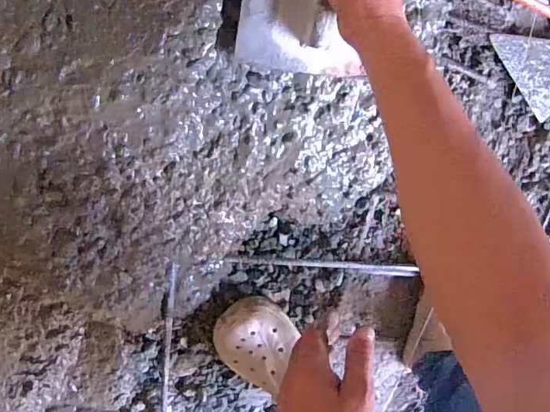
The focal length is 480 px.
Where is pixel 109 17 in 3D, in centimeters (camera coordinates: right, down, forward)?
(-15.5, -17.8, 40.4)

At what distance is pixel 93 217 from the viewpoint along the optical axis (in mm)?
490

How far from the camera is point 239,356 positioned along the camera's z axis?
0.671 m

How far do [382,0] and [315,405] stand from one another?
310 mm

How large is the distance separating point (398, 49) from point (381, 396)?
2.335 feet

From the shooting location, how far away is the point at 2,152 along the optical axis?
1.412 ft

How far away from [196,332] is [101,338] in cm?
14.4

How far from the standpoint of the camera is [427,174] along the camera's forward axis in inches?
12.29

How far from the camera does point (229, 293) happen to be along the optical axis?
67.6 cm

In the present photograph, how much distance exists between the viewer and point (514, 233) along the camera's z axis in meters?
0.272

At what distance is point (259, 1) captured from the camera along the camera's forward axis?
419 millimetres

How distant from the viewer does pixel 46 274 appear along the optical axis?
1.664ft

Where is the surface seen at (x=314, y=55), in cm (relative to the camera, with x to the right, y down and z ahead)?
(3.8, -14.6, 44.6)

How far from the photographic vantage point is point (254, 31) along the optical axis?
43.5 centimetres

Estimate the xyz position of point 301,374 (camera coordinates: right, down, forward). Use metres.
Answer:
(0.021, 0.136, 0.368)
